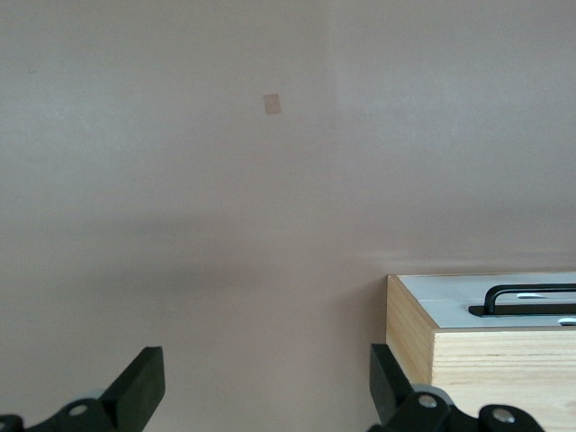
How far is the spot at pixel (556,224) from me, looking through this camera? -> 22.3 inches
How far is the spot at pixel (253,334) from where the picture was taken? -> 23.9 inches
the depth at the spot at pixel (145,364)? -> 5.2 inches
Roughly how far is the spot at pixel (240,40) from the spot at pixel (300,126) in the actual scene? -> 6.1 inches
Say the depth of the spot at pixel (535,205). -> 22.1 inches
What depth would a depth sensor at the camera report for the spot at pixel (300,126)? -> 21.5 inches
